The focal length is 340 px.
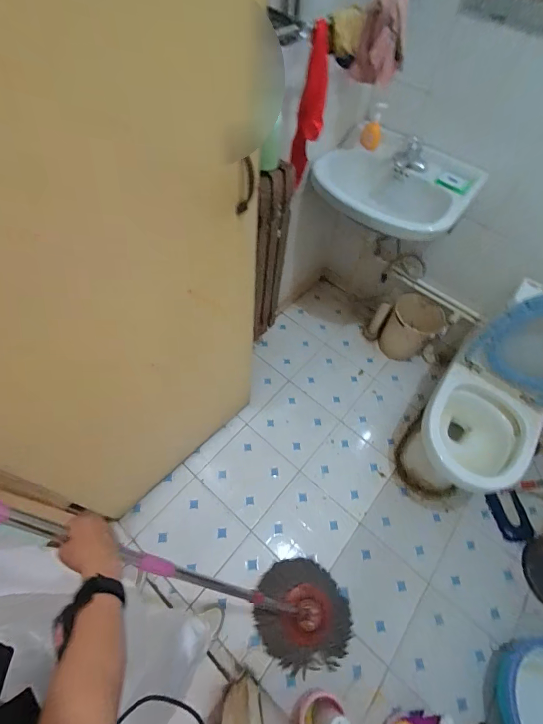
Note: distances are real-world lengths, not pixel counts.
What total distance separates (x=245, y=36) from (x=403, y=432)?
1.45 metres

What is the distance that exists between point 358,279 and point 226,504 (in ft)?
3.88

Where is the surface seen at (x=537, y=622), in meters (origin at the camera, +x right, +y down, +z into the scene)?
(0.907, 0.888, 1.155)

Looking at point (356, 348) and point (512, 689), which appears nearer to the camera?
point (512, 689)

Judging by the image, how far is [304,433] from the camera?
1488 mm

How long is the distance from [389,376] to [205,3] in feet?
4.89

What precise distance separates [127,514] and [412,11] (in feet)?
5.84

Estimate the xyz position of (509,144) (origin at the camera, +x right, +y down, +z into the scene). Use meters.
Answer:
(0.746, -0.681, 1.062)

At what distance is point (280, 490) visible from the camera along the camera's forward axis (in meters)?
1.36

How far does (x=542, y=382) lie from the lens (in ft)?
3.70

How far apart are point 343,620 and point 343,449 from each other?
1.946 feet

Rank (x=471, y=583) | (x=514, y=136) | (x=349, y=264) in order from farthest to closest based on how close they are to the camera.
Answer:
(x=349, y=264) → (x=471, y=583) → (x=514, y=136)

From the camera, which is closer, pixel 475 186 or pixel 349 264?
pixel 475 186

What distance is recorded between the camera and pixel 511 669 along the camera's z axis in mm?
1090

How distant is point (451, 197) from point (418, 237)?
0.21 metres

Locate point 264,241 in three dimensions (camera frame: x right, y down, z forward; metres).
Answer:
(-0.024, -0.396, 1.112)

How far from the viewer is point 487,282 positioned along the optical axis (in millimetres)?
1357

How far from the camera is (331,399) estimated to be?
1588mm

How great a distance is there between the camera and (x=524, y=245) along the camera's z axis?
1.22 metres

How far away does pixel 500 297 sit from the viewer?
1.35m

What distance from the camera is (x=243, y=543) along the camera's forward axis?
1.26 m

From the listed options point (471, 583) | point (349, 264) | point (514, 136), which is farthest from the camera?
point (349, 264)

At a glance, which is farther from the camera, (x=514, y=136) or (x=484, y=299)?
(x=484, y=299)
